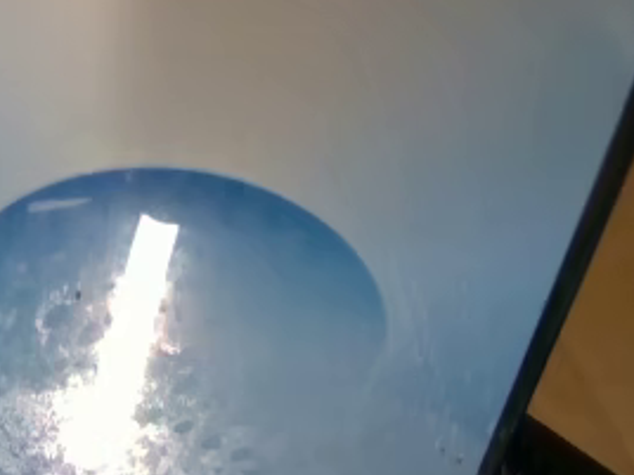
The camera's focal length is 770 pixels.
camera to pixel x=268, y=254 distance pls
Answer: 3 inches
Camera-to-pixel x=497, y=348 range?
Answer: 3 inches
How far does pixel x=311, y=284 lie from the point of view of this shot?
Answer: 3 inches
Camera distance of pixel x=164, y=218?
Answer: 3 inches
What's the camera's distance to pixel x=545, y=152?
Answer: 3 inches
